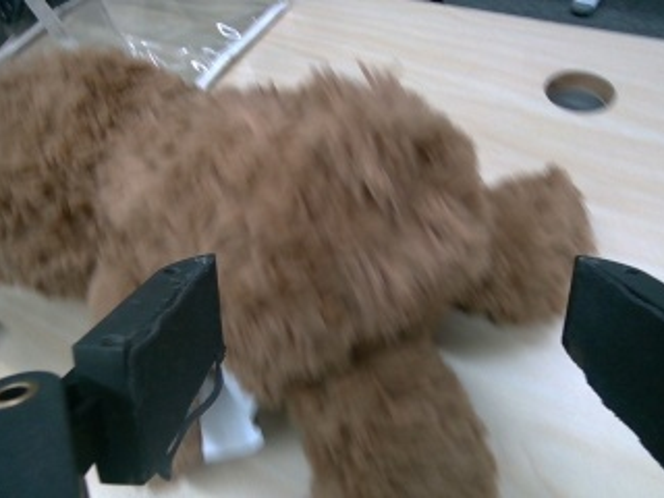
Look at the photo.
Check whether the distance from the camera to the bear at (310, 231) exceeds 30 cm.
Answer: No
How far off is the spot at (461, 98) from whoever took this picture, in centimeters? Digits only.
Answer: 34.2
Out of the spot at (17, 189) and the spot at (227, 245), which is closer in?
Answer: spot at (227, 245)
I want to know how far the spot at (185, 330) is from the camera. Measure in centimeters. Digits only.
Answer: 8.3
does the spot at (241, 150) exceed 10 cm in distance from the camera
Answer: Yes
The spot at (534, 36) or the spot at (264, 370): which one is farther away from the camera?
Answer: spot at (534, 36)
